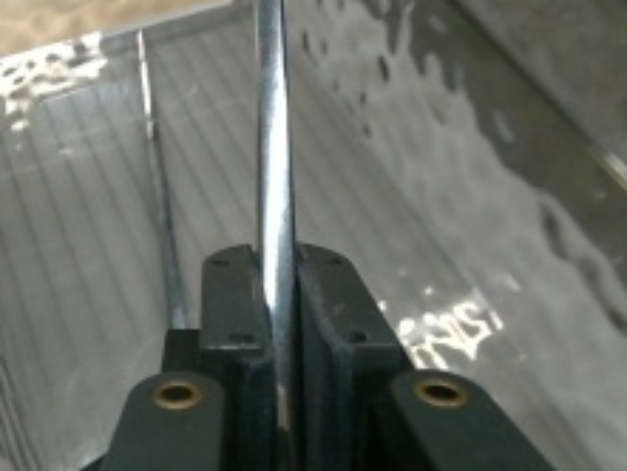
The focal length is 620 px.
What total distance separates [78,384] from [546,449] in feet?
0.462

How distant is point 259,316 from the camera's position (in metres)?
0.087

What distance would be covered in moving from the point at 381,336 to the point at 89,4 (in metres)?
0.226

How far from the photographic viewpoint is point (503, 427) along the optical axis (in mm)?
68

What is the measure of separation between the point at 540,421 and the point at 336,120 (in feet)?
0.424

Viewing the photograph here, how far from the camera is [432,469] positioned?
0.201 ft

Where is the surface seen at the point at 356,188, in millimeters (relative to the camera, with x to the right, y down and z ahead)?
(15, -17, 233)

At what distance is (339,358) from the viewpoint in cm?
7.9

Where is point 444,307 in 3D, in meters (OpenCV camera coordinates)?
(0.042, 0.024, 0.212)

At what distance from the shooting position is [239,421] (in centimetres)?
7.7

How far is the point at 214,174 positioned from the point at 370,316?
0.500 feet

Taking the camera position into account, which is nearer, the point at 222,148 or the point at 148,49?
the point at 222,148

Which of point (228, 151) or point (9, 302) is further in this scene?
point (228, 151)

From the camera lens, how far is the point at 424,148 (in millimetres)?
216

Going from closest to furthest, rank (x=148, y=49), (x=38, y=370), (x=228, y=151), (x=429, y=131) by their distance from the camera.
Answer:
(x=38, y=370)
(x=429, y=131)
(x=228, y=151)
(x=148, y=49)

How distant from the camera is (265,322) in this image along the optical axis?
8.7cm

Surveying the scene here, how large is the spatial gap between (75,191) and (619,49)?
18.0cm

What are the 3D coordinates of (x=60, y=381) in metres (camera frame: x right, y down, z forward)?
(-0.077, 0.045, 0.177)

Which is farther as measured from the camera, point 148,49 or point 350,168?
point 148,49

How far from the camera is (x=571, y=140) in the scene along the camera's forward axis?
0.532 feet

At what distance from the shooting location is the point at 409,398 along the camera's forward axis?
2.82 inches

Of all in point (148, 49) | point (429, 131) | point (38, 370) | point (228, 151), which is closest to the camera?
point (38, 370)
